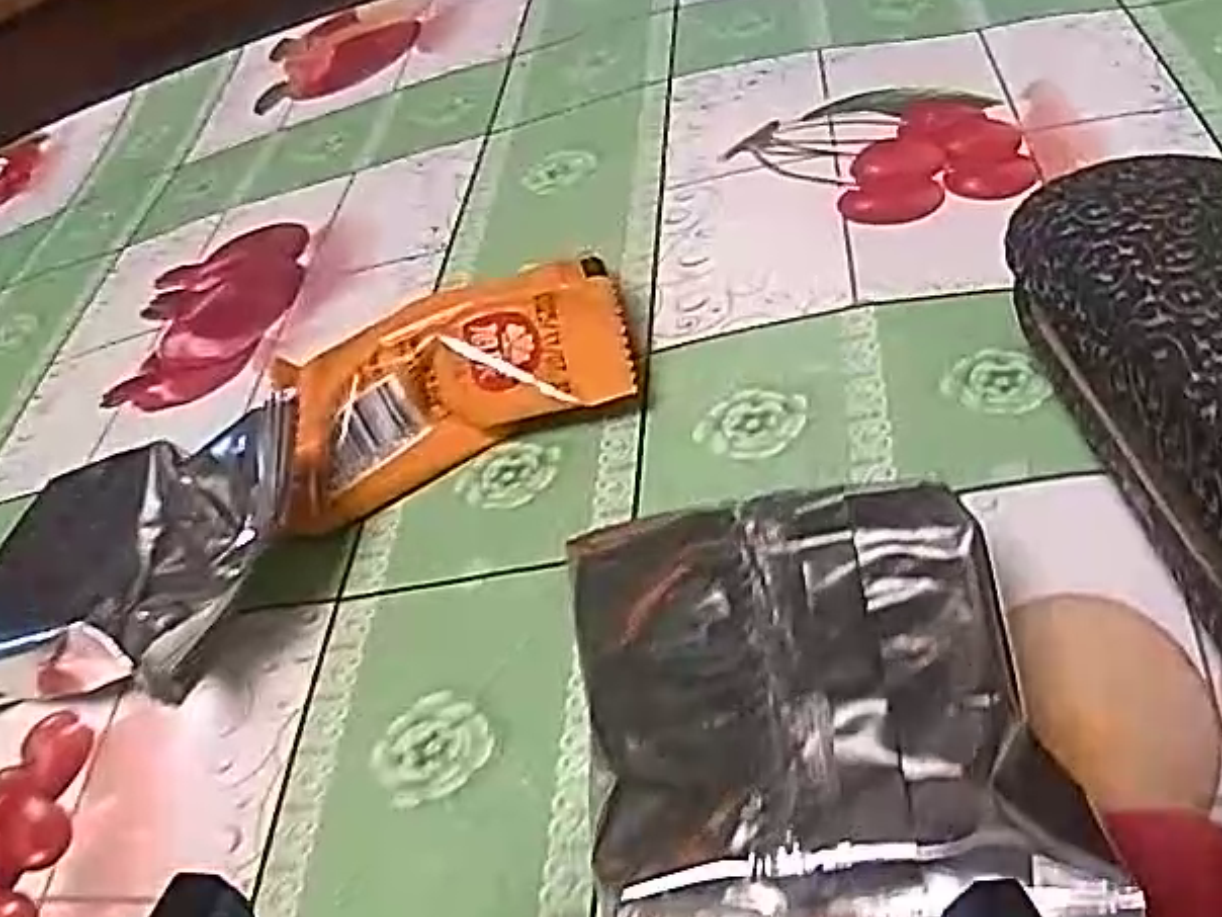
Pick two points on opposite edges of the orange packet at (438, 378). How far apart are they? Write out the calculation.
Actual size ≈ 3.7 cm
Opposite edges: (407, 306), (472, 456)
Size in the image = √((472 - 407)² + (456 - 306)²) = 163 px
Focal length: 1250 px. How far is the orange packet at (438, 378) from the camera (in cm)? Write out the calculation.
Distance = focal length × actual size / size in the image = 1250 × 3.7 / 163 = 28.4 cm
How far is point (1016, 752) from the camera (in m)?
0.148
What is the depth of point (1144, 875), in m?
0.154
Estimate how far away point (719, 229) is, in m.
0.294
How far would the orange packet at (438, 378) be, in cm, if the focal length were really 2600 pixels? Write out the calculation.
Distance = focal length × actual size / size in the image = 2600 × 3.7 / 163 = 59.0 cm
